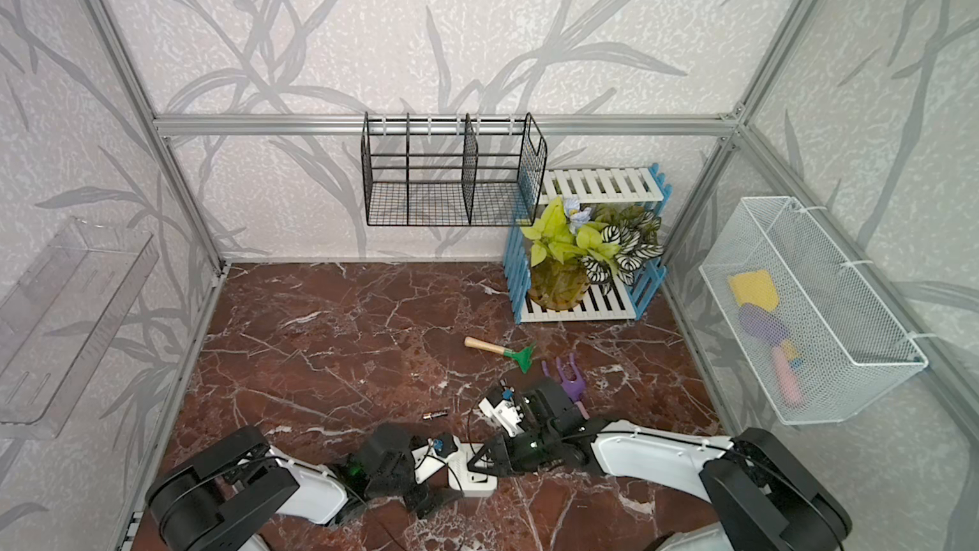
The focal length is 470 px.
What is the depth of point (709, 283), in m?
0.904
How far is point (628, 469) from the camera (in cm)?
60.4
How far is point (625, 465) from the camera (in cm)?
60.7
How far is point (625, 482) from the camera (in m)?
0.872
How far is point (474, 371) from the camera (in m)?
1.026
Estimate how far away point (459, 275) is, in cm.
120.3
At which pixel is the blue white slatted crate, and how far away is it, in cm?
(625, 297), 113.8 cm
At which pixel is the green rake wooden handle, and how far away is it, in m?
(523, 355), 1.044 m
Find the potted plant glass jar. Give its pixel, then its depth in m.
(579, 249), 0.917 m
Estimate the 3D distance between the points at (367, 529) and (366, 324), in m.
0.451
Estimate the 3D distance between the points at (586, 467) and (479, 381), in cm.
36.0
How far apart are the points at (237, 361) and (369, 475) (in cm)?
49.5
